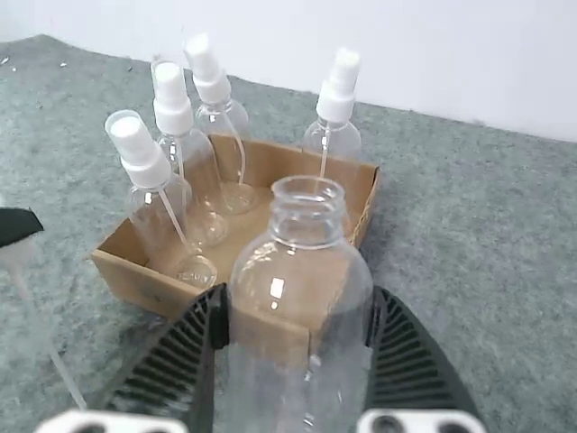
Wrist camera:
The spot at pixel 181,33 appears at a camera distance of 524 millimetres.
The distance separating the spot at pixel 181,33 and the spot at pixel 471,60 is roughly 351 millimetres.
Looking through the camera, the spot at pixel 206,275 is about 312 millimetres away.
The spot at pixel 444,176 has a depth from the camera of 376 millimetres.
The distance from the camera to the spot at pixel 343,59 comes out to 236 millimetres.
The depth of the spot at pixel 456,298 is 293 millimetres.
Measured from the camera, the spot at pixel 471,60 is 414 millimetres away.
The depth of the spot at pixel 348,143 is 282 millimetres.
